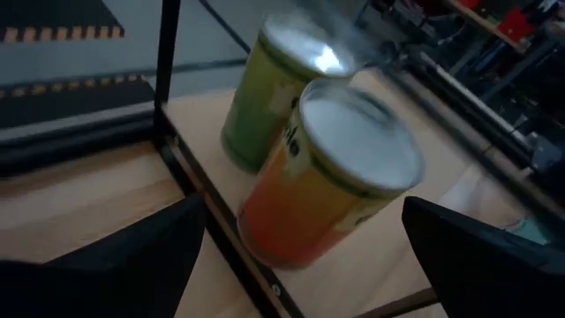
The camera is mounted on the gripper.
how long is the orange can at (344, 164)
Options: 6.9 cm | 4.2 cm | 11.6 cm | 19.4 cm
11.6 cm
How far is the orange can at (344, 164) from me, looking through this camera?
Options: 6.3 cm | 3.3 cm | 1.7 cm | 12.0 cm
12.0 cm
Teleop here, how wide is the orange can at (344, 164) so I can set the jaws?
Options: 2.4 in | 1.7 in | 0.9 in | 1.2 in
2.4 in
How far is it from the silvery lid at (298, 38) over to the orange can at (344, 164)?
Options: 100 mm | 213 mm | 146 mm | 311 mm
100 mm
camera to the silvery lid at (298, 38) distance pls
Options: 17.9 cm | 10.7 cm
17.9 cm
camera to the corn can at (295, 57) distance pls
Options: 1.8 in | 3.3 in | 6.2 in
6.2 in
